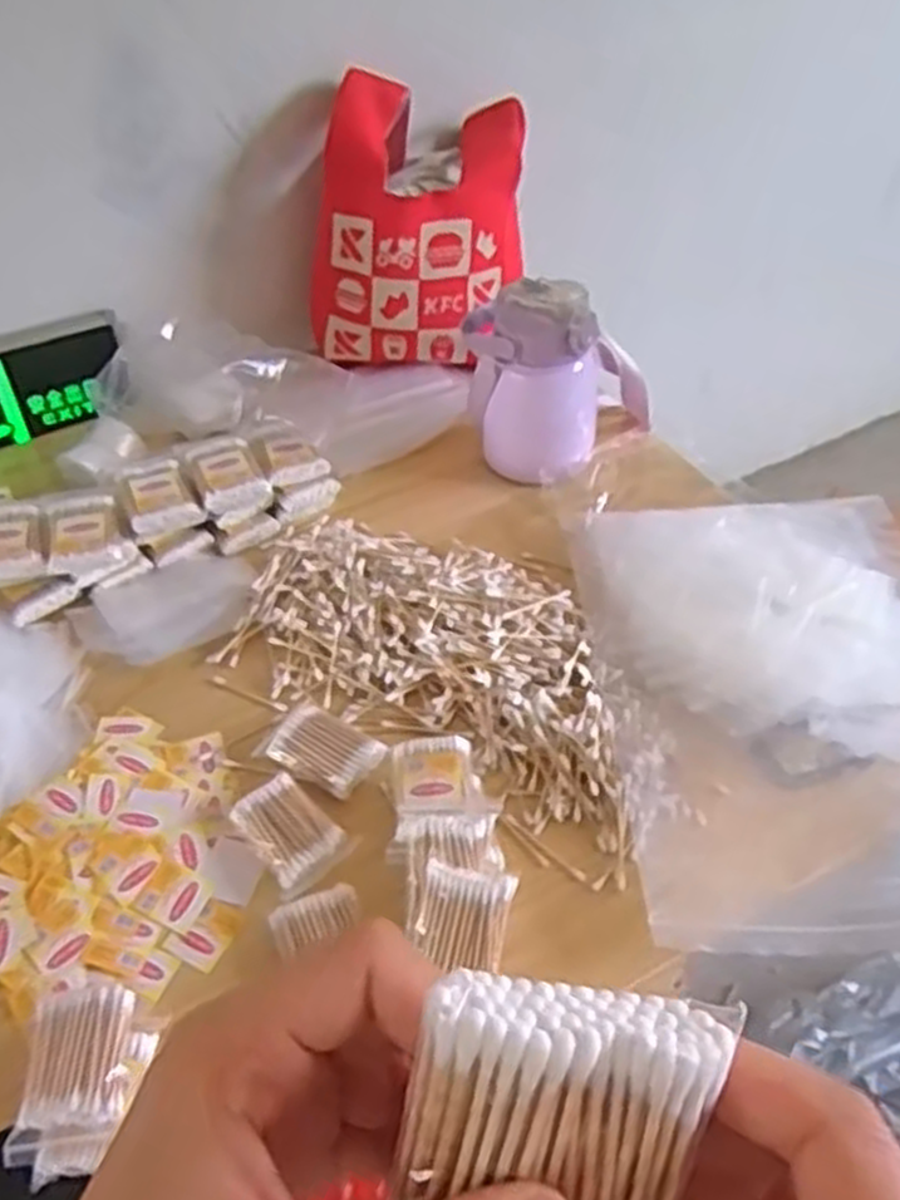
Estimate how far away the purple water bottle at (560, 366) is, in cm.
88.4
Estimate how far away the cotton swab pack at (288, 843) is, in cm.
65.2
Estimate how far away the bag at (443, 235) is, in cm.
99.4
